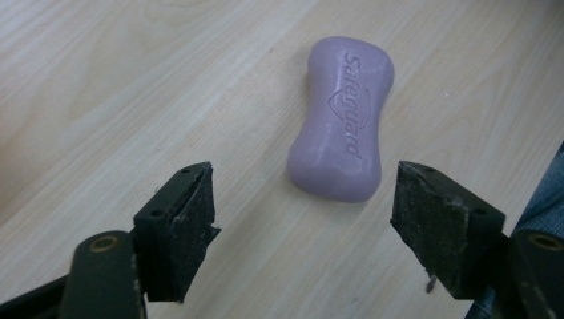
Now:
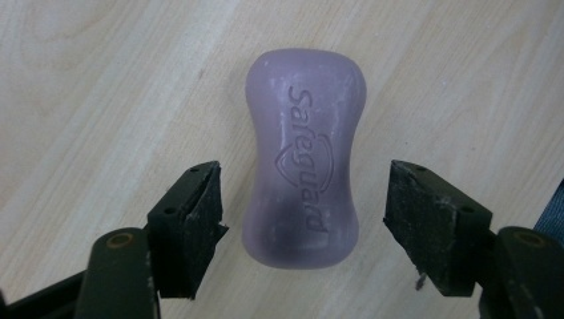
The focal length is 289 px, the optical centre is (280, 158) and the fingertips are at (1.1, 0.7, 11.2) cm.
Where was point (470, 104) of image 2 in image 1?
[465, 113]
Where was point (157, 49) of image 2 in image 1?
[243, 27]
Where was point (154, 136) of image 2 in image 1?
[226, 84]
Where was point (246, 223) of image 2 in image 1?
[295, 147]
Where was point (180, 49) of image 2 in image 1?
[259, 31]
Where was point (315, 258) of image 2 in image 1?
[349, 181]
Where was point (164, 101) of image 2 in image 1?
[239, 62]
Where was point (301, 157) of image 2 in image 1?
[347, 100]
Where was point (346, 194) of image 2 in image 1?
[377, 138]
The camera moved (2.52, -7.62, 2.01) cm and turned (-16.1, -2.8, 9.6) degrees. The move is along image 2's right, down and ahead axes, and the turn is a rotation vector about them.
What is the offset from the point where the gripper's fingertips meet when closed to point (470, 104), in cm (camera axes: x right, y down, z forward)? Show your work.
Same point in image 1: (465, 113)
Lens distortion: small
With the camera's turn undone = (465, 113) rotated by (16.1, 2.8, -9.6) degrees = (488, -17)
Shift in y = -17 - 104 = -121 px
Pixels from centre = -17 - 158 = -175 px
Depth = (focal length * move down - pixels from centre * move ahead) / shift = (289 * (-7.62) - (-175) * 2.01) / (-121) = (-2202.18 - (-351.75)) / (-121) = -1850.43 / (-121) = 15.3 cm
Right of the camera = (x - centre x) * depth / focal length = (470 - 280) * 15.3 / 289 = 10.1 cm
Down from the camera = (y - centre y) * depth / focal length = (104 - 158) * 15.3 / 289 = -2.9 cm
Offset = (right, down, depth) - fingertips = (10.1, -2.9, 15.3) - (1.1, 0.7, 11.2) = (9.0, -3.6, 4.1) cm
Would the fingertips close on that exact spot? no
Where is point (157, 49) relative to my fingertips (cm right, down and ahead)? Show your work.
Same point in image 1: (243, 27)
Lens distortion: small
With the camera's turn undone = (243, 27) rotated by (16.1, 2.8, -9.6) degrees = (219, -77)
Shift in y = -77 - 49 = -126 px
Pixels from centre = -77 - 158 = -235 px
Depth = (focal length * move down - pixels from centre * move ahead) / shift = (289 * (-7.62) - (-235) * 2.01) / (-126) = (-2202.18 - (-472.35)) / (-126) = -1729.83 / (-126) = 13.7 cm
Right of the camera = (x - centre x) * depth / focal length = (157 - 280) * 13.7 / 289 = -5.8 cm
Down from the camera = (y - centre y) * depth / focal length = (49 - 158) * 13.7 / 289 = -5.2 cm
Offset = (right, down, depth) - fingertips = (-5.8, -5.2, 13.7) - (1.1, 0.7, 11.2) = (-6.9, -5.9, 2.5) cm
Would the fingertips close on that exact spot? no
